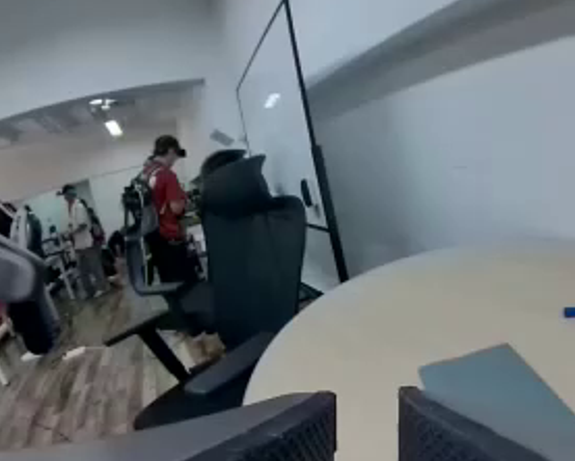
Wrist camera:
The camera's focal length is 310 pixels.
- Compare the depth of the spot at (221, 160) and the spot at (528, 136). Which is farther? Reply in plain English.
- It's the spot at (221, 160).
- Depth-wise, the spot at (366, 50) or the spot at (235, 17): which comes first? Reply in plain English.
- I'd say the spot at (366, 50).
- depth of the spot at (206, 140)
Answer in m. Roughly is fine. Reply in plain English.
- About 3.3m.
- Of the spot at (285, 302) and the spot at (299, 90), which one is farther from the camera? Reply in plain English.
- The spot at (299, 90) is farther.
